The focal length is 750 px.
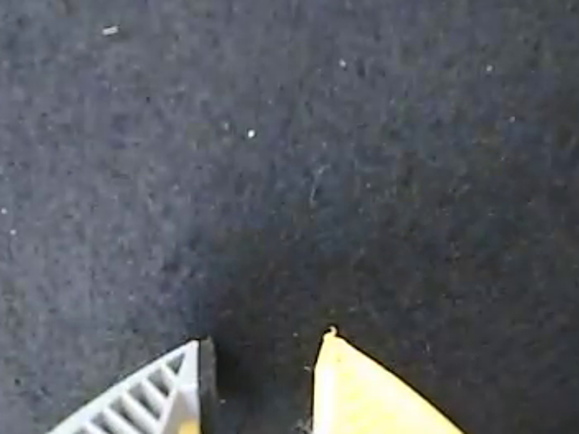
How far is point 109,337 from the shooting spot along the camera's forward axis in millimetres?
116

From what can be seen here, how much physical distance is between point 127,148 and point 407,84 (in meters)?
0.04

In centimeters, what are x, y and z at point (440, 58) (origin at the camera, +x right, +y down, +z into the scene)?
(2.1, -2.2, 10.7)

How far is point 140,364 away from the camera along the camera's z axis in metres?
0.12

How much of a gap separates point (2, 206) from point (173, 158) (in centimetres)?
2.7

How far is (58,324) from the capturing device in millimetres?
115

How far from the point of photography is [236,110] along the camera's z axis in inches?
4.27

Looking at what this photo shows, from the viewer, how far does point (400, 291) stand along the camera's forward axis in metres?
0.11

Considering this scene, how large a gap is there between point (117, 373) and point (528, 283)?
6.5 cm

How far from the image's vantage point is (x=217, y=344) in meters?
0.12

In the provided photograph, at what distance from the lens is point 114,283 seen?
0.374 feet

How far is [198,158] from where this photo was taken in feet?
0.36

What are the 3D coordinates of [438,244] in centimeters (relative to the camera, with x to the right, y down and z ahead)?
(2.2, 0.4, 11.2)

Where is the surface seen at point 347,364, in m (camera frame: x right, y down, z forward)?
(0.009, 0.022, 0.112)

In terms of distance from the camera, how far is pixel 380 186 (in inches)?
4.35

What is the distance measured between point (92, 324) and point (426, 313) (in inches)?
2.04
